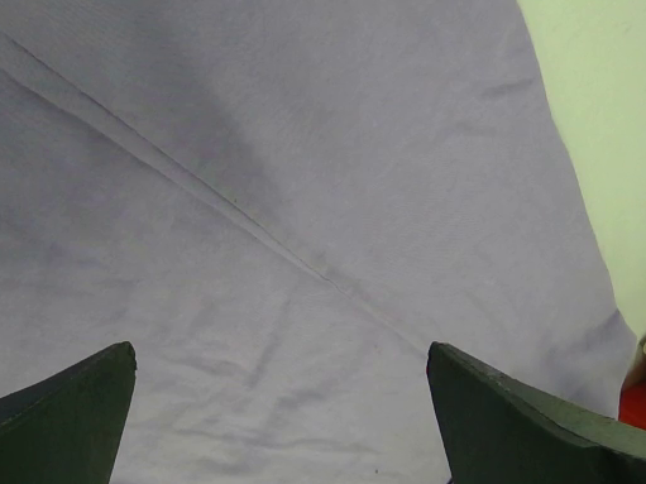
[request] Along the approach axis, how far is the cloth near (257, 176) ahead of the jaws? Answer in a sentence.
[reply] Looking down the gripper's axis, the fingertips are behind the cloth near (257, 176) by 78 mm.
